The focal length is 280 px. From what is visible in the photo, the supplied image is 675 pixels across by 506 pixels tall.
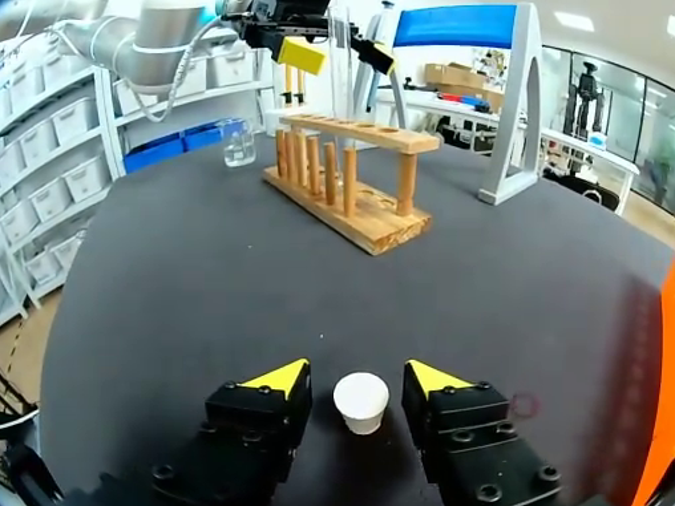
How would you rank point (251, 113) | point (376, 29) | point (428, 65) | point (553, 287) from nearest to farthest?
point (553, 287) → point (376, 29) → point (251, 113) → point (428, 65)

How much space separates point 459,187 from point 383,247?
18.2cm

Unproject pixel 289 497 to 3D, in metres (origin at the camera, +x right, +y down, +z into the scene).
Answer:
(-0.022, 0.099, 0.081)

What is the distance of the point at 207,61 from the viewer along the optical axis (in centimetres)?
132.3

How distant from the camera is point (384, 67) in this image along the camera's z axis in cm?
24.0

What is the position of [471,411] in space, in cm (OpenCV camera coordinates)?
(4.1, 4.9, 7.0)

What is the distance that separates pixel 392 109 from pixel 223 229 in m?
2.791

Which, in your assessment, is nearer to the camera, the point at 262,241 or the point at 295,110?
the point at 262,241

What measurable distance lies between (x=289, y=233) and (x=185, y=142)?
5.521 ft

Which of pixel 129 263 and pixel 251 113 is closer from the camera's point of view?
pixel 129 263

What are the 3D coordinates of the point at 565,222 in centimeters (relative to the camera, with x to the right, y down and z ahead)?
(26.9, -4.0, 25.1)

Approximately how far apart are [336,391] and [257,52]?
2446 mm

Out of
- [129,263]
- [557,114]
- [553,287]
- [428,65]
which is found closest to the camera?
[553,287]

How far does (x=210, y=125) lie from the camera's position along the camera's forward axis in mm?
1945

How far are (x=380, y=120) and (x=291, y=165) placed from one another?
9.650 feet

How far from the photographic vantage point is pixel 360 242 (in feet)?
0.734

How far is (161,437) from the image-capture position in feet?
0.322

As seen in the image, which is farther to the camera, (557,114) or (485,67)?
(557,114)

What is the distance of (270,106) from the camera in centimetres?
206.0

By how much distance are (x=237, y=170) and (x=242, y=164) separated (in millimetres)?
28

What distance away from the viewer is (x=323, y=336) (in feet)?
0.505

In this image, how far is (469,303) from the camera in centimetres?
16.5

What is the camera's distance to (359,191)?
0.943 feet
